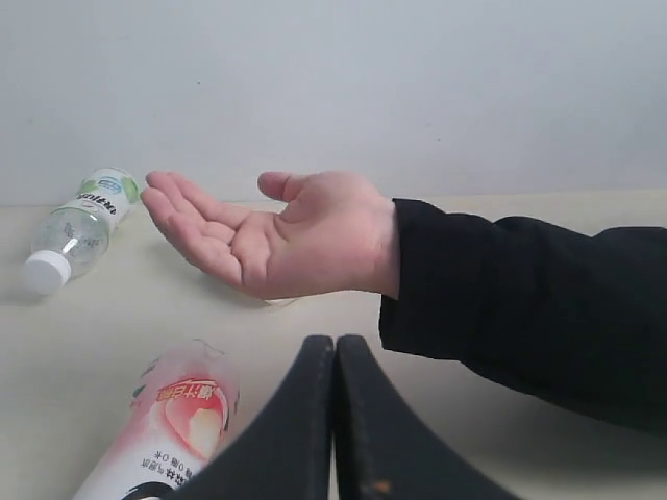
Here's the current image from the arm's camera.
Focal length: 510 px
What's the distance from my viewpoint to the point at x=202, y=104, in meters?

It's 0.645 m away.

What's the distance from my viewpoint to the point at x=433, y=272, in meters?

It's 0.251 m away.

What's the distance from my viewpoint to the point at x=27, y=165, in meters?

It's 0.697 m away.

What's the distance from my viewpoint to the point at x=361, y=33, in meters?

It's 0.595 m away.

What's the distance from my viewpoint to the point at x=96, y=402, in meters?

It's 0.400 m away.

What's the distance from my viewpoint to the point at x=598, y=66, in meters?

It's 0.601 m away.

